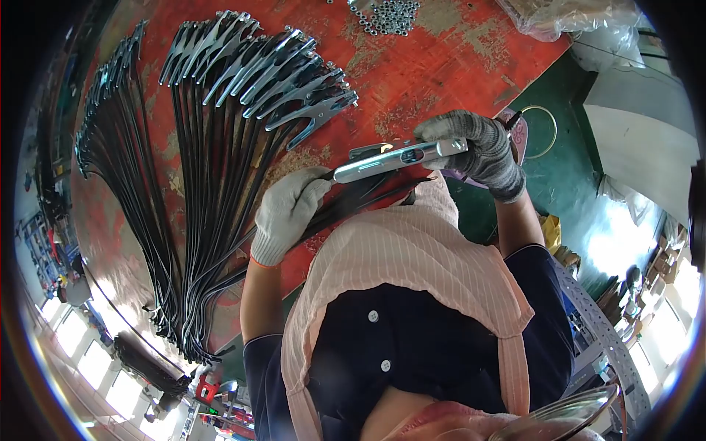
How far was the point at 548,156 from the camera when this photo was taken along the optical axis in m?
1.05

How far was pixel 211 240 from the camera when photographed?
41.3 cm

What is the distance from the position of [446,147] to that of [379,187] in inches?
7.02

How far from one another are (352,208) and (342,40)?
0.28m

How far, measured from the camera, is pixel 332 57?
0.28 m

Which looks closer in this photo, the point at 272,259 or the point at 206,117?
the point at 272,259

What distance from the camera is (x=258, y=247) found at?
27.0 centimetres

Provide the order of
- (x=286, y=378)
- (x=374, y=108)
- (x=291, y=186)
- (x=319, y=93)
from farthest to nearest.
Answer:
(x=374, y=108) > (x=319, y=93) > (x=291, y=186) > (x=286, y=378)

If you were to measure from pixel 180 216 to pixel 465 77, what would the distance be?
637mm

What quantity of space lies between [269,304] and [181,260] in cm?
38.0

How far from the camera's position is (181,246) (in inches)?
17.01

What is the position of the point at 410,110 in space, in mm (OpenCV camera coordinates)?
(73, -165, 315)

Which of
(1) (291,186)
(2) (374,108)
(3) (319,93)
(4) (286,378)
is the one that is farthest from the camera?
(2) (374,108)

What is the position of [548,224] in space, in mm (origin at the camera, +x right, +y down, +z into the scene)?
(1116, 40, 1026)

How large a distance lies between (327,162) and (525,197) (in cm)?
29.8

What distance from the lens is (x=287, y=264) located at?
1.427 feet

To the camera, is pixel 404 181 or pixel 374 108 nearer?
pixel 374 108

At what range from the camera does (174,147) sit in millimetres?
331

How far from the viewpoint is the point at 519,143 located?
60.9 centimetres

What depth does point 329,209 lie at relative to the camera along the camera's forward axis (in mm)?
386

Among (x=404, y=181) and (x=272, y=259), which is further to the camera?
(x=404, y=181)

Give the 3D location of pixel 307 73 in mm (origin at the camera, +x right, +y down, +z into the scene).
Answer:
(-80, -204, 266)

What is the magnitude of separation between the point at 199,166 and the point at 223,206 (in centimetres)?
9.4
